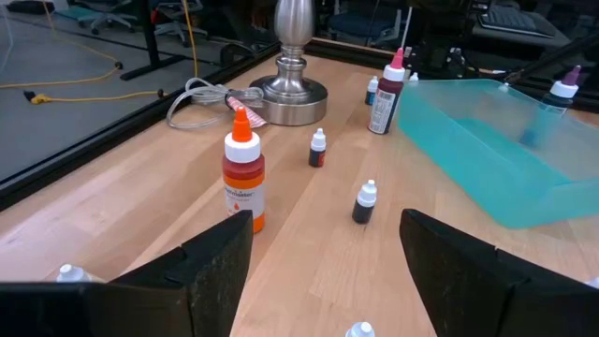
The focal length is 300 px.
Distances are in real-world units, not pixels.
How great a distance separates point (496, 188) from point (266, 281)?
0.26 meters

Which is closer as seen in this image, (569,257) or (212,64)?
(569,257)

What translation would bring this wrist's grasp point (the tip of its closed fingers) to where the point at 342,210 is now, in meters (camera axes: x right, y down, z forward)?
(0.032, 0.021, 0.213)

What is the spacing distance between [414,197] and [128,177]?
12.72 inches

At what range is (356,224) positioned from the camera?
307 millimetres

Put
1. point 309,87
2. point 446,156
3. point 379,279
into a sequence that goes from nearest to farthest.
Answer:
point 379,279 < point 446,156 < point 309,87

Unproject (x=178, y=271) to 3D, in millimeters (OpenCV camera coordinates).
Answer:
(-25, 20, 61)

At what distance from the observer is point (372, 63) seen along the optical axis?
72.4cm

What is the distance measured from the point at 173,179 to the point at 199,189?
0.119 ft

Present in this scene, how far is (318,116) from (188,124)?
193 millimetres

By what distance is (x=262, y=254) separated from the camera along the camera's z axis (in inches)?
10.57

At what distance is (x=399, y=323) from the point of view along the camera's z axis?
0.23 meters

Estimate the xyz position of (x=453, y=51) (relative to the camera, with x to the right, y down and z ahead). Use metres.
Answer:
(0.332, -0.266, 0.660)

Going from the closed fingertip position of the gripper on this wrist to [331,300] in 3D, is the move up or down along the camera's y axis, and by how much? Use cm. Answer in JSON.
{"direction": "down", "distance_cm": 8.2}

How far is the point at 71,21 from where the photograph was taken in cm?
375.3

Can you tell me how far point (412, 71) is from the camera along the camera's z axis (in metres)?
0.69

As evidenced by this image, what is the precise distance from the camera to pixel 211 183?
338 millimetres

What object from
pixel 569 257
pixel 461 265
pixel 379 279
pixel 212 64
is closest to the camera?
pixel 461 265

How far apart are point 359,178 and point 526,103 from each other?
1.077 ft

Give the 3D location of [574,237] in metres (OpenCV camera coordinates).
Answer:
(0.289, 0.069, 0.318)

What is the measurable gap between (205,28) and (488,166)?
3913 mm

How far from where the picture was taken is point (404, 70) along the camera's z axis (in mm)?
408

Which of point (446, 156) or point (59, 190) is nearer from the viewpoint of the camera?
point (59, 190)

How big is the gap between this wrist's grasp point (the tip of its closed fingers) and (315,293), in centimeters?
15.4

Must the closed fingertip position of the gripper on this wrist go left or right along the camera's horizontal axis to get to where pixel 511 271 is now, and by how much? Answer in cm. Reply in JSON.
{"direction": "right", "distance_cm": 3.4}

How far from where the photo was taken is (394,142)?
0.45m

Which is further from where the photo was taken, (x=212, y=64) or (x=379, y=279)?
(x=212, y=64)
